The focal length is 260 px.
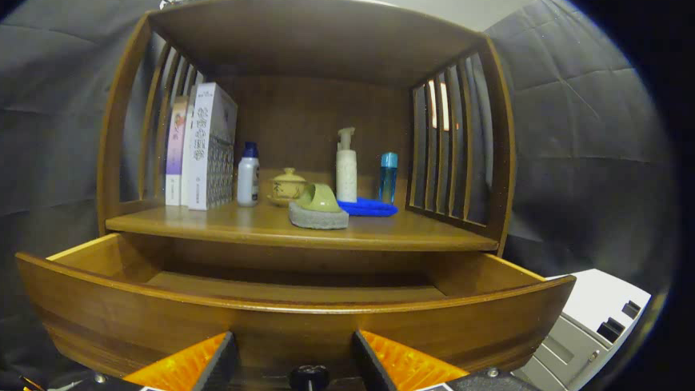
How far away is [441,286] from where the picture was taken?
41.0 cm

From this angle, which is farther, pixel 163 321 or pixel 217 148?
pixel 217 148

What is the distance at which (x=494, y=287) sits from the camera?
0.936 feet

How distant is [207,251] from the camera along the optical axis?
1.342ft

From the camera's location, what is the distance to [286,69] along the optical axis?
1.797ft

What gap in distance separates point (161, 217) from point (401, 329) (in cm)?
33.5

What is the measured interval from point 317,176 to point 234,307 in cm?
51.6

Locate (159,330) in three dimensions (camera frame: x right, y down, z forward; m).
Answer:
(-0.114, 0.097, 0.111)

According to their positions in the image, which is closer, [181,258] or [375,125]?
[181,258]

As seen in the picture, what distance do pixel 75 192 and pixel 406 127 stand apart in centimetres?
102.5

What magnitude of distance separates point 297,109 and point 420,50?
0.34 meters

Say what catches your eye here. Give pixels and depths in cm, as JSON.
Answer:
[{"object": "small lidded pot", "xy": [287, 186], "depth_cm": 48.6}, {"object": "countertop stand boxes", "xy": [201, 148], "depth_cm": 36.7}, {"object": "blue cloth", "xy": [367, 206], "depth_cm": 48.4}, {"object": "pump bottle", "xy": [346, 168], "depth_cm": 54.8}, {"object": "blue bottle", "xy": [387, 176], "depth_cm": 55.8}]

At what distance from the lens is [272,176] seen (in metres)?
0.60

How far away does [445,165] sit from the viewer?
512 mm

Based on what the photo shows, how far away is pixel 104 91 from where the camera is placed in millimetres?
570

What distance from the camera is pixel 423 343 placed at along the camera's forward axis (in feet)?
0.48

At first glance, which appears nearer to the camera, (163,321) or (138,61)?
(163,321)

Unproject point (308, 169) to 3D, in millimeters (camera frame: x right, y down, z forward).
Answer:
(-91, -71, 617)
